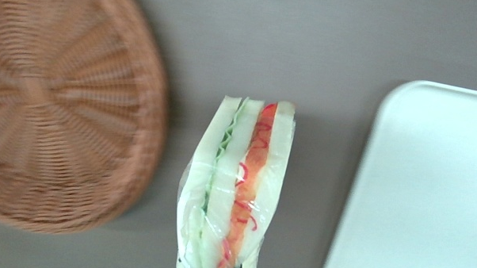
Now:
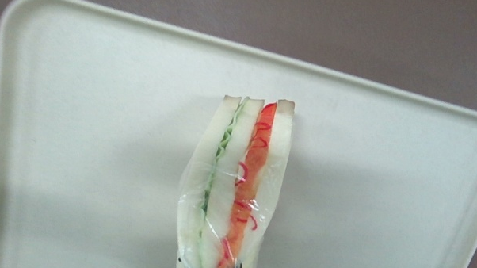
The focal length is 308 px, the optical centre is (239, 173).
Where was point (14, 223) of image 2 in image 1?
[347, 229]
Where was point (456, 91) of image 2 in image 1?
out of view
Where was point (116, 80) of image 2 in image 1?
[448, 132]
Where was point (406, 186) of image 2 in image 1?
out of view
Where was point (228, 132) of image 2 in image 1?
moved
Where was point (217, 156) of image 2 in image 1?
moved
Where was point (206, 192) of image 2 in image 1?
moved
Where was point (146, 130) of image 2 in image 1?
[463, 166]
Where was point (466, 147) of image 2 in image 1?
out of view
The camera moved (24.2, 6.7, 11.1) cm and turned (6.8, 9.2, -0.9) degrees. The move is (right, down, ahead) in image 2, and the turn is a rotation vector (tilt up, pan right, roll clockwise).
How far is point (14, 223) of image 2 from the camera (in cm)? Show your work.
Same point in image 1: (347, 229)
Lens distortion: small
With the camera's turn undone = (347, 229) rotated by (-6.8, -9.2, 0.9) degrees = (295, 266)
Parallax in x = 295 - 14 = 281 px
Pixels from centre = 295 - 239 = 56 px
Depth = (focal length * move right - pixels from centre * move ahead) / parallax = (308 * 24.2 - 56 * 11.1) / 281 = (7453.6 - 621.6) / 281 = 6832 / 281 = 24.3 cm
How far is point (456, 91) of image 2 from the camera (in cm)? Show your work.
Same point in image 1: out of view, so can't triangulate
Estimated depth ~ 22.9 cm
